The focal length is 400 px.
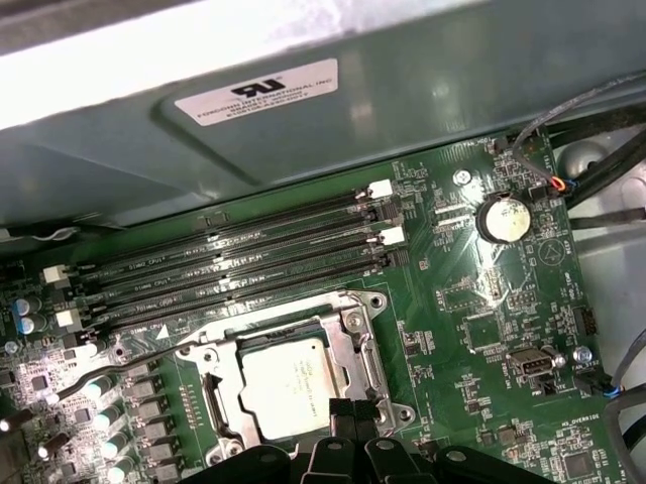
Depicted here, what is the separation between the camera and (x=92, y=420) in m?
0.193

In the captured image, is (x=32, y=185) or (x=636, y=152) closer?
(x=32, y=185)

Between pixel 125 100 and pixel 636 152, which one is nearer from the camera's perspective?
pixel 125 100

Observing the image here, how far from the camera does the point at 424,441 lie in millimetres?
189

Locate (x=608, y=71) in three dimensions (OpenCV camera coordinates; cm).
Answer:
(9.3, -5.8, 12.9)

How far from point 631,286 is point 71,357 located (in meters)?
0.279

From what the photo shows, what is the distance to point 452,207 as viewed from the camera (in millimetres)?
185

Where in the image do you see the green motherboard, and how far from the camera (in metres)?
(485, 323), 0.187 metres

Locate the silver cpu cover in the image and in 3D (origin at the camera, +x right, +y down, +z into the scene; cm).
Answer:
(355, 348), at (1.6, 4.6, 18.4)

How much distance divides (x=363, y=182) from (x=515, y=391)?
0.402 ft

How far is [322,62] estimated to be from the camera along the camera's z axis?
0.223ft

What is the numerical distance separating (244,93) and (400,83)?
1.45 inches

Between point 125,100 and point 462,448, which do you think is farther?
point 462,448

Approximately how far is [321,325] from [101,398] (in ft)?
0.373

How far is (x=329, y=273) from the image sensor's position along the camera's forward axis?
18.6 cm

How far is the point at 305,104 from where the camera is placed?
8.8cm

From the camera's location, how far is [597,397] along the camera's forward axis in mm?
187

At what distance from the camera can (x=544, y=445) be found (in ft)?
0.619

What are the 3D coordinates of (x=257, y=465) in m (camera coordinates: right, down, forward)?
(-0.016, 0.053, 0.097)
